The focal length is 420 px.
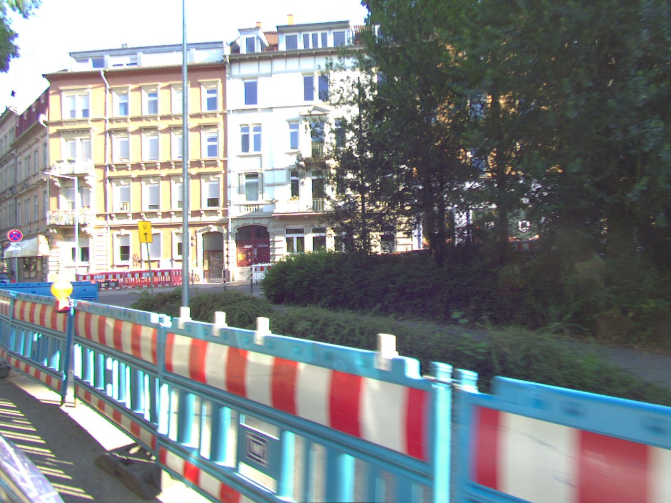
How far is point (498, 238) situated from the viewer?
8.70 meters

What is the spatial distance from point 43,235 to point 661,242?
37.1 metres

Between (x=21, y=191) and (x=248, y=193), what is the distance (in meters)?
20.9

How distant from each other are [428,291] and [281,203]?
805 inches

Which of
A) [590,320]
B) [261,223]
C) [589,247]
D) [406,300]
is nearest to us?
[590,320]

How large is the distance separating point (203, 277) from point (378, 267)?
21459mm

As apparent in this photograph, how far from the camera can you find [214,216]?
29.5 meters

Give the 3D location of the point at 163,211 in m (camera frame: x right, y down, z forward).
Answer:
(-12.13, -2.73, 29.94)

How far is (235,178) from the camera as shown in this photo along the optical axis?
2939 centimetres

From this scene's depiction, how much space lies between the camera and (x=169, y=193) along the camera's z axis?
30.0 meters

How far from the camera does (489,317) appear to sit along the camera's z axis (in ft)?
27.2

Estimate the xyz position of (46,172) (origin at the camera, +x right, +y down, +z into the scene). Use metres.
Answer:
(-21.32, -5.73, 31.53)

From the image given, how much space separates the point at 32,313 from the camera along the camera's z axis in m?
5.18

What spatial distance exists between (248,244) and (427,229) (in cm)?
2032

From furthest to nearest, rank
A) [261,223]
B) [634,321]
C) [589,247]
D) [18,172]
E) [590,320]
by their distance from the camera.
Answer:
[18,172], [261,223], [589,247], [590,320], [634,321]

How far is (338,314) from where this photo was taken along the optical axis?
1069 centimetres

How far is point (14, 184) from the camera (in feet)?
125

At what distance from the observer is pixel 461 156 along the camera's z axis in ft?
30.5

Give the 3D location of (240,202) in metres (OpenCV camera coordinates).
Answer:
(-6.61, -3.32, 29.27)

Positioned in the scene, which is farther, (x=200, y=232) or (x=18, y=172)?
(x=18, y=172)

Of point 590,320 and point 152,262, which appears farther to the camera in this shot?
point 152,262

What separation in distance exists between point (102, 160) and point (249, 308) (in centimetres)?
2850

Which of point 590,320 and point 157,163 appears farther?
point 157,163
